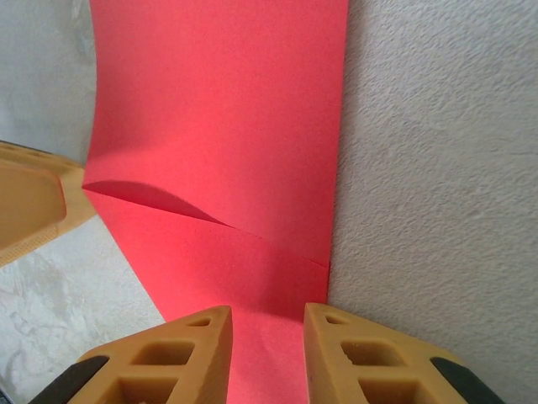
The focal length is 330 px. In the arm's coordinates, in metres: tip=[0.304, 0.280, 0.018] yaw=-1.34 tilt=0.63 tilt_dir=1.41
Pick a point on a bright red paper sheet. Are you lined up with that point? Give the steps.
Bright red paper sheet: pixel (210, 178)
Where the gripper would land if lowered straight down: (280, 310)
Offset right in the picture ≈ -0.026 m
Offset up in the picture ≈ 0.037 m
Picture right, in the arm's axes = (cos(yaw), sin(yaw)) = (cos(-1.34), sin(-1.34)) = (0.229, -0.973)
Picture up, in the arm's axes = (-sin(yaw), cos(yaw)) = (0.973, 0.229)
Move = offset right · picture right + offset up · picture up = -0.026 · (0.229, -0.973) + 0.037 · (0.973, 0.229) = (0.030, 0.034) m
Target = tip + move = (0.304, 0.280) + (0.030, 0.034) = (0.334, 0.314) m
Length of the move = √(0.030² + 0.034²) = 0.045 m
Lined up (within 0.02 m)? 0.045 ≥ 0.02, so no
